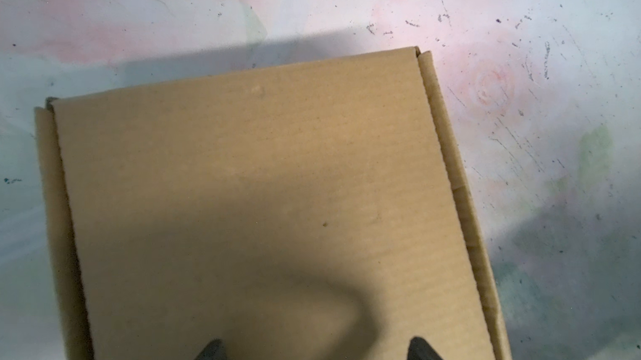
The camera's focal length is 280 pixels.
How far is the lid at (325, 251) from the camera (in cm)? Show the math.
Actual size ≈ 15.7 cm
Opposite edges: (56, 289), (478, 230)
Size in pixels = sqrt((478 - 56)^2 + (289 - 230)^2) = 426 px
Depth = focal length * actual size / size in pixels = 280 * 15.7 / 426 = 10.3 cm
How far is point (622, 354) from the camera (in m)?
0.19
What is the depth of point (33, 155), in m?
0.14
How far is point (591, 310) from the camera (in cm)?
19.0
